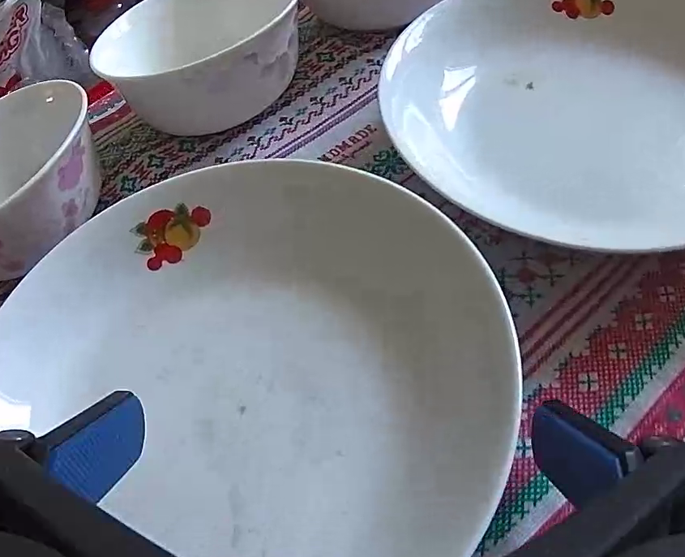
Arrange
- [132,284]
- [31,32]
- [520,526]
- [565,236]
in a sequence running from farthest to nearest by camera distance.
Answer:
[31,32]
[132,284]
[565,236]
[520,526]

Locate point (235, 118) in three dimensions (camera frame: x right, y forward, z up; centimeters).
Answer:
(-5.0, 27.5, 7.5)

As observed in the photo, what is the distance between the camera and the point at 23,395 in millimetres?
191

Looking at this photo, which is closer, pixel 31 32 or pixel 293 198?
pixel 293 198

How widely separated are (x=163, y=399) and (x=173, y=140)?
0.506 feet

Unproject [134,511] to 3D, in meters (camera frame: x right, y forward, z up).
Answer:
(-0.065, 0.172, -0.074)

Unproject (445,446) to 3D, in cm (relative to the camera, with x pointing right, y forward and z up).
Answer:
(2.6, 14.9, -4.3)

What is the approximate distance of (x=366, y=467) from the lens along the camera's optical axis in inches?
6.46

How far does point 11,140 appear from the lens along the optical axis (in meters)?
0.278

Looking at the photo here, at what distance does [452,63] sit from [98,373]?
0.649ft

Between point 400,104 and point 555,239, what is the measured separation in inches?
3.56

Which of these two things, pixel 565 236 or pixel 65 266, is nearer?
pixel 565 236

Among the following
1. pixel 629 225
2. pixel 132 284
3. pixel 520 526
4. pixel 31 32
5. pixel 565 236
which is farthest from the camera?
pixel 31 32

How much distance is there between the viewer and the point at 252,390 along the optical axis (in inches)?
7.48

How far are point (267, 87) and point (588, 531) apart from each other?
0.807 feet

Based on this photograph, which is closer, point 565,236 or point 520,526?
point 520,526

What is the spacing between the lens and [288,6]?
0.249 metres

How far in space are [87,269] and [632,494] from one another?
200 mm

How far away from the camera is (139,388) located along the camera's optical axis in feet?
0.656

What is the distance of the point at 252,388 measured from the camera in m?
0.191

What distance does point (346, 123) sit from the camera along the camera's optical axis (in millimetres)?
274

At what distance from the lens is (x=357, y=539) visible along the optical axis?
0.489 ft

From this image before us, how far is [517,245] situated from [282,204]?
3.33 inches
